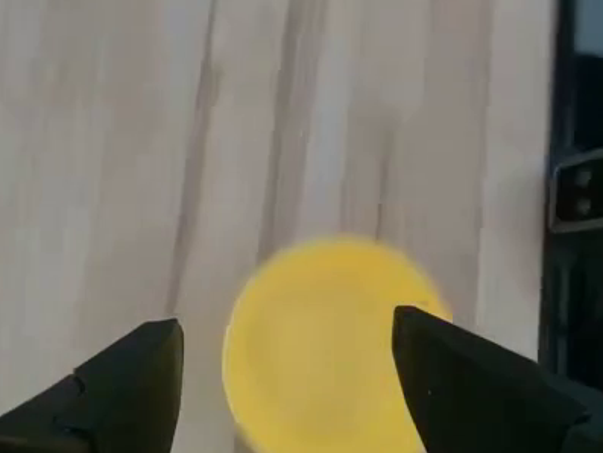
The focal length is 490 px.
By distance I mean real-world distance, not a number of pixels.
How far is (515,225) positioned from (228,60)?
0.220 meters

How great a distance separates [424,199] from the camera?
0.334m

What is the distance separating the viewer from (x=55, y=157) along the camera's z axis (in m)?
0.269

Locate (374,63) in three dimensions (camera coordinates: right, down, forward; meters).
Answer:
(0.048, -0.110, 0.342)

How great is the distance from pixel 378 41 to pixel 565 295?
21.1cm

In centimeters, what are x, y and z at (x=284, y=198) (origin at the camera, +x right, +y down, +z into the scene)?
(-1.1, -1.7, 30.5)

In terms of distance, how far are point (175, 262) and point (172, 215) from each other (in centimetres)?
2.8

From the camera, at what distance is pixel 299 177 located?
31.1cm

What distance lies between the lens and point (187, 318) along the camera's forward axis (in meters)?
0.274

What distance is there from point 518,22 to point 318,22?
0.156 m

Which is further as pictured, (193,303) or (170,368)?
(193,303)

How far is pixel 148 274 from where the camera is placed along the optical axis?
0.272m

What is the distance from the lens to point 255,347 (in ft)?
0.906

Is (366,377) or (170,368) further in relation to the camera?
(366,377)

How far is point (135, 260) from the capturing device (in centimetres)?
27.2

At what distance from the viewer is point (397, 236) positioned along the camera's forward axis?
1.060 feet

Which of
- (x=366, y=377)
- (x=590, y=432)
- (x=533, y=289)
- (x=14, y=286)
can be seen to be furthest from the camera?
(x=533, y=289)

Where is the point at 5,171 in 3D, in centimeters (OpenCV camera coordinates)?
(-16.7, -3.2, 25.9)

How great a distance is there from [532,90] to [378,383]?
239mm

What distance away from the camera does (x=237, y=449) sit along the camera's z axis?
26.9cm

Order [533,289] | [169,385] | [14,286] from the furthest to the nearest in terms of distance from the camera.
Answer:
1. [533,289]
2. [14,286]
3. [169,385]

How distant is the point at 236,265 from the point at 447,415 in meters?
0.212
